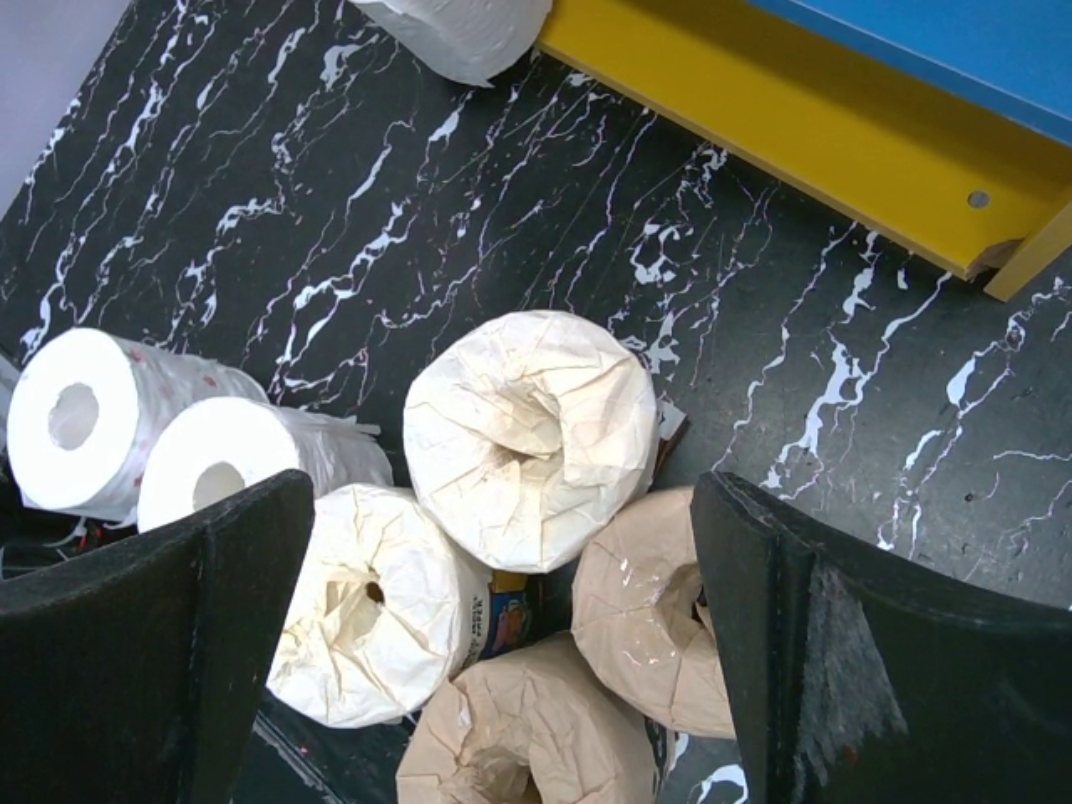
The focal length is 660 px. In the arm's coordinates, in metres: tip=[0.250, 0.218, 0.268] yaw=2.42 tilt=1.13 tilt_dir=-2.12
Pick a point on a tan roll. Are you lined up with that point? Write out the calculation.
Tan roll: pixel (639, 585)
Spot straight below the gripper: (622, 515)
Error right in the picture ≈ 0.006 m
Error up in the picture ≈ -0.028 m
Picture right, in the arm's axes = (cos(yaw), sin(yaw)) = (cos(2.42), sin(2.42)) = (-0.751, 0.661)
Picture up, in the arm's axes = (-sin(yaw), cos(yaw)) = (-0.661, -0.751)
Move = error right × picture right + error up × picture up = 0.006 × (-0.751, 0.661) + (-0.028) × (-0.661, -0.751) = (0.014, 0.025) m
New position = tip + move = (0.250, 0.218) + (0.014, 0.025) = (0.264, 0.243) m
Length of the move = √(0.014² + 0.025²) = 0.029 m
Lined up (within 0.02 m)? 0.029 ≥ 0.02, so no
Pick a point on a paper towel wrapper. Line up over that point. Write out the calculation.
Paper towel wrapper: pixel (530, 431)
Spot straight below the gripper: (622, 515)
Error right in the picture ≈ -0.043 m
Error up in the picture ≈ 0.040 m
Picture right, in the arm's axes = (cos(yaw), sin(yaw)) = (cos(2.42), sin(2.42)) = (-0.751, 0.661)
Picture up, in the arm's axes = (-sin(yaw), cos(yaw)) = (-0.661, -0.751)
Move = error right × picture right + error up × picture up = -0.043 × (-0.751, 0.661) + 0.040 × (-0.661, -0.751) = (0.006, -0.058) m
New position = tip + move = (0.250, 0.218) + (0.006, -0.058) = (0.256, 0.160) m
Length of the move = √(0.006² + (-0.058)²) = 0.058 m
Already lined up (within 0.02 m)? 0.058 ≥ 0.02, so no
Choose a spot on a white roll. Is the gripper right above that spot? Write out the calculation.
White roll: pixel (225, 444)
Spot straight below the gripper: (622, 515)
Error right in the picture ≈ -0.221 m
Error up in the picture ≈ 0.044 m
Picture right, in the arm's axes = (cos(yaw), sin(yaw)) = (cos(2.42), sin(2.42)) = (-0.751, 0.661)
Picture up, in the arm's axes = (-sin(yaw), cos(yaw)) = (-0.661, -0.751)
Move = error right × picture right + error up × picture up = -0.221 × (-0.751, 0.661) + 0.044 × (-0.661, -0.751) = (0.137, -0.179) m
New position = tip + move = (0.250, 0.218) + (0.137, -0.179) = (0.387, 0.039) m
Length of the move = √(0.137² + (-0.179)²) = 0.225 m
Lined up (within 0.02 m)? 0.225 ≥ 0.02, so no
